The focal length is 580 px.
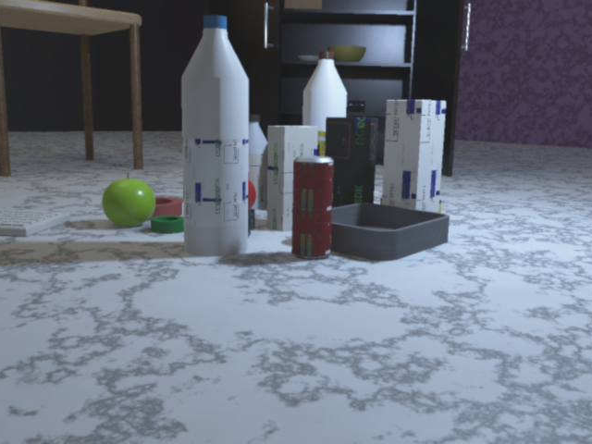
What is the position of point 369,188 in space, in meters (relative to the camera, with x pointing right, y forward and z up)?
(0.135, 1.062, 0.062)

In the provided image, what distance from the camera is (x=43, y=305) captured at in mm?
576

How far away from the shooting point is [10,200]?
119.2cm

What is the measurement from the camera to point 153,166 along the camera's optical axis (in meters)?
1.937

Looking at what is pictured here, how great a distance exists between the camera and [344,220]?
0.957 meters

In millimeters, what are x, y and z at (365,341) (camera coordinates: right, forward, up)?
(60, 499, -103)

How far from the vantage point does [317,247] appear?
0.763 metres

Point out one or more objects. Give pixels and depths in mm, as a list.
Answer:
- bottle (215,146): 750 mm
- tray (386,240): 766 mm
- box (413,154): 938 mm

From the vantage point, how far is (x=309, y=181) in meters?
0.746

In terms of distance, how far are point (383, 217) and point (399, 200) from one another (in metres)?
0.040

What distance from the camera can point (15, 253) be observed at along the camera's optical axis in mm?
771

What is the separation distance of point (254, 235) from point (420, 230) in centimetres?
25.9

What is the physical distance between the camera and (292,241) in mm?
779

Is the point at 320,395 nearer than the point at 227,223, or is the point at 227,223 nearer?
the point at 320,395

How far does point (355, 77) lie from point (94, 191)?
127.6 cm

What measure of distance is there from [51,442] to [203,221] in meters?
0.445

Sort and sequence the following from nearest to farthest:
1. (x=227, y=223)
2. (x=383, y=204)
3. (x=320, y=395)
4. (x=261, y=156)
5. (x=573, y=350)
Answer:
1. (x=320, y=395)
2. (x=573, y=350)
3. (x=227, y=223)
4. (x=383, y=204)
5. (x=261, y=156)

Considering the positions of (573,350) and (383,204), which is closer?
(573,350)
